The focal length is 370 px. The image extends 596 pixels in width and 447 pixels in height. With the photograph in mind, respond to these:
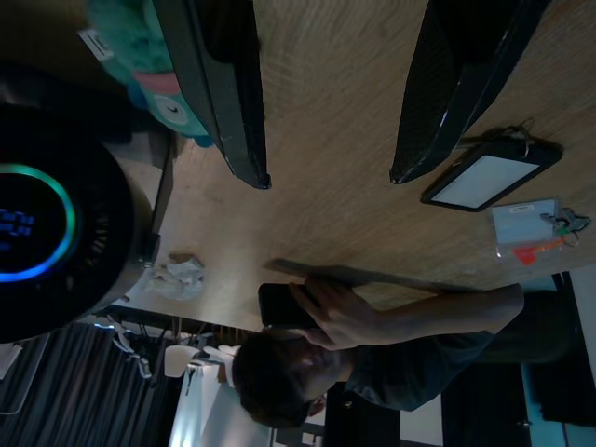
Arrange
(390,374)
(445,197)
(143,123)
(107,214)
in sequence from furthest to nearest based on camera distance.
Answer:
(390,374) → (445,197) → (143,123) → (107,214)

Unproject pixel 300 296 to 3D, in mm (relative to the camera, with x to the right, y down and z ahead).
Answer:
(6, 101, 592)

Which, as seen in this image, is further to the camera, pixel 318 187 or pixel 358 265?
pixel 358 265

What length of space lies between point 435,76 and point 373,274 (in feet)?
1.745

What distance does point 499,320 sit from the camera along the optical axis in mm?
626

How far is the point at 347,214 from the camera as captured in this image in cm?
42.0

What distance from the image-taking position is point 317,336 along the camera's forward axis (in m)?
0.585

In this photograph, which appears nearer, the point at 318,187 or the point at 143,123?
the point at 143,123

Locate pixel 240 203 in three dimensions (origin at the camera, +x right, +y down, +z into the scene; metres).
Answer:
(-0.063, -0.033, 0.422)

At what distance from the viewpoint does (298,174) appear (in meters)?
0.357

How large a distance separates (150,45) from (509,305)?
642 millimetres

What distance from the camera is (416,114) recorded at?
0.093 metres

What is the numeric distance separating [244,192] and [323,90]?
166 mm

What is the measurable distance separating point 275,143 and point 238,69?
25.5 centimetres

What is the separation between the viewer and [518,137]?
277mm

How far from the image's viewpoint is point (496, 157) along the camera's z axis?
0.294 m

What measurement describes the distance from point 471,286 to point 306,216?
1.084 ft

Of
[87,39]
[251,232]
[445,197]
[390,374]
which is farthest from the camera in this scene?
[390,374]

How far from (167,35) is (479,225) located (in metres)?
0.415

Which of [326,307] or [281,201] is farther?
[326,307]

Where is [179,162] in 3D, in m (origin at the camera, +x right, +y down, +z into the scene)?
(-0.113, -0.067, 0.358)

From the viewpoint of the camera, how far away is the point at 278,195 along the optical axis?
0.396 meters

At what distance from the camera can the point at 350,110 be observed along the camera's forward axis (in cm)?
27.4
